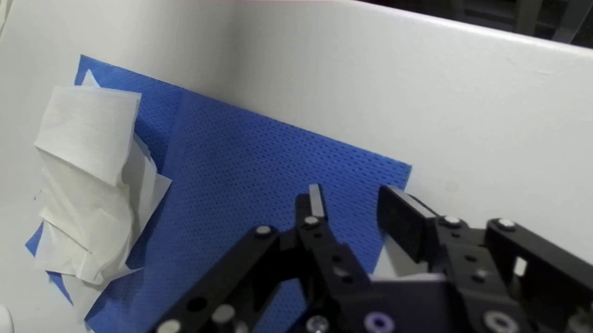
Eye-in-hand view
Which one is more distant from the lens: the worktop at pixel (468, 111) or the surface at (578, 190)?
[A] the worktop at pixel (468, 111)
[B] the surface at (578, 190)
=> A
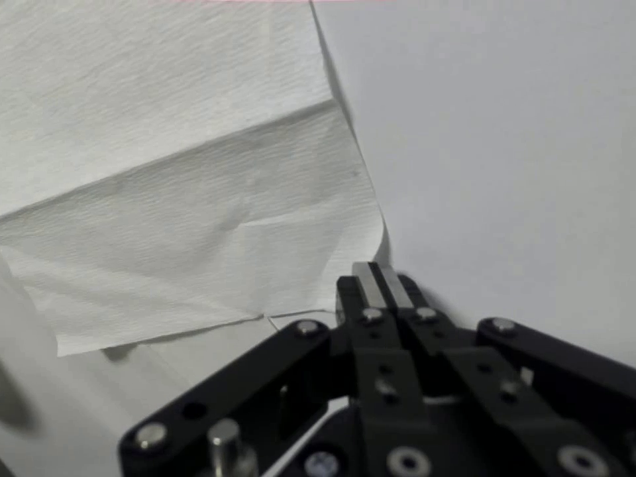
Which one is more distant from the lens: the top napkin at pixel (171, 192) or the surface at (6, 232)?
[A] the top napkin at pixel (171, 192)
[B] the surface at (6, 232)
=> B
